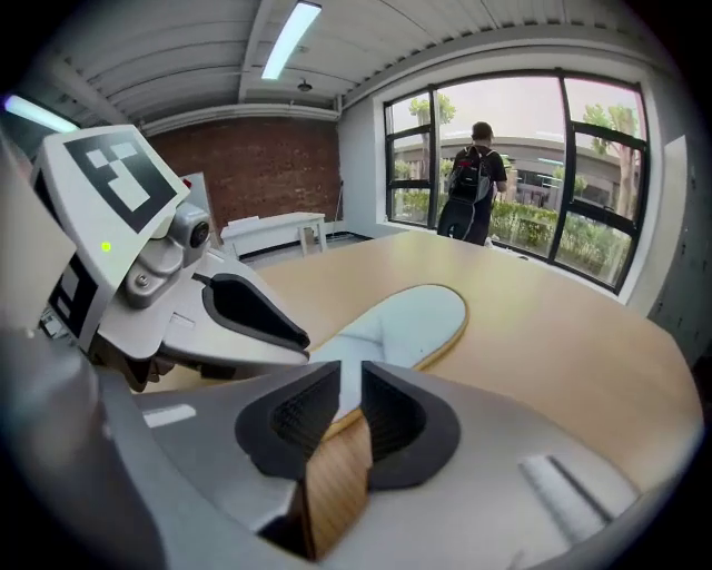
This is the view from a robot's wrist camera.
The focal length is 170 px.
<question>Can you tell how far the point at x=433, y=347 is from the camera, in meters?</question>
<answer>0.16 m</answer>
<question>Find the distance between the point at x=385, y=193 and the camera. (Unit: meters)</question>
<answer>2.73 m</answer>
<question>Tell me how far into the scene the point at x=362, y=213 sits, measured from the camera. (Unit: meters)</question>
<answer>3.09 m</answer>
